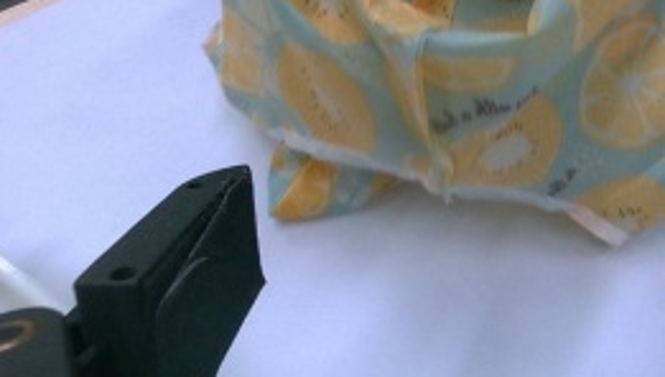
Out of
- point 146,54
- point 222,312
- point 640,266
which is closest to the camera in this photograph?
point 222,312

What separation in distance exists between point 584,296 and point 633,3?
11.2cm

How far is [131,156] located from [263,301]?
0.118 meters

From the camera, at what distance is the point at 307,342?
0.692ft

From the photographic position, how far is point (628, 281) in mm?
210

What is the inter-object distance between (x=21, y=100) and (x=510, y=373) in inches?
11.93

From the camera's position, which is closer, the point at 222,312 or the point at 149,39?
the point at 222,312

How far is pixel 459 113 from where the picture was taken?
179 millimetres

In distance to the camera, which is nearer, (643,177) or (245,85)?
(643,177)

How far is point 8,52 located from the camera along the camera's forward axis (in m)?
0.378

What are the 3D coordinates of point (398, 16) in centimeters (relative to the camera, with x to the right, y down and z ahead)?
(2.1, -5.4, 17.0)

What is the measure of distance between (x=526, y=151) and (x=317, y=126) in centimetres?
7.8

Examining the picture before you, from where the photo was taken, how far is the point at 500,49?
0.164 meters

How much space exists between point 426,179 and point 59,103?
9.28 inches

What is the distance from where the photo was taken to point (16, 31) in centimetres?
39.6

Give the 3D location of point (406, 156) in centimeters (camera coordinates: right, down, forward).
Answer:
(2.7, -1.1, 19.6)

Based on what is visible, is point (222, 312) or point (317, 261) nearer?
point (222, 312)

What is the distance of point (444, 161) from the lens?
0.187m

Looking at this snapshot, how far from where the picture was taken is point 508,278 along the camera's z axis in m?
0.218

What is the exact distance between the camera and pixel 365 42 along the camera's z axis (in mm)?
183

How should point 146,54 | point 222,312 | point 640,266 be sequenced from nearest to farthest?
point 222,312
point 640,266
point 146,54

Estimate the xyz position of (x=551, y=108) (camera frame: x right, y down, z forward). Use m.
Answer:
(0.074, -0.027, 0.179)
